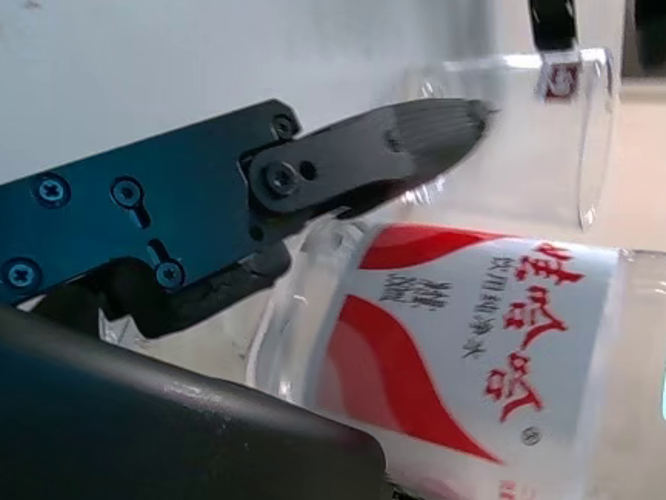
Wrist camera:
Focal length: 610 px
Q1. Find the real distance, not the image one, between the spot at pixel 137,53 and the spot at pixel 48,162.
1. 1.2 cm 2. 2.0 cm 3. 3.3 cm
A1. 3. 3.3 cm

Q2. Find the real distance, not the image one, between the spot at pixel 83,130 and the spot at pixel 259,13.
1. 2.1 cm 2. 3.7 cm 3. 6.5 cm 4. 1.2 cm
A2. 3. 6.5 cm

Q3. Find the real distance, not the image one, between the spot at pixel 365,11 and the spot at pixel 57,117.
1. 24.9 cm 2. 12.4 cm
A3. 2. 12.4 cm

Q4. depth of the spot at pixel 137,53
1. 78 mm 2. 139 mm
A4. 2. 139 mm

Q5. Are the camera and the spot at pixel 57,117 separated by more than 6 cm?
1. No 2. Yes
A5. 2. Yes

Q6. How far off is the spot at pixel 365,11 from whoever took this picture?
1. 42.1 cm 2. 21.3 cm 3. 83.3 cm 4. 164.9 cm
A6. 2. 21.3 cm

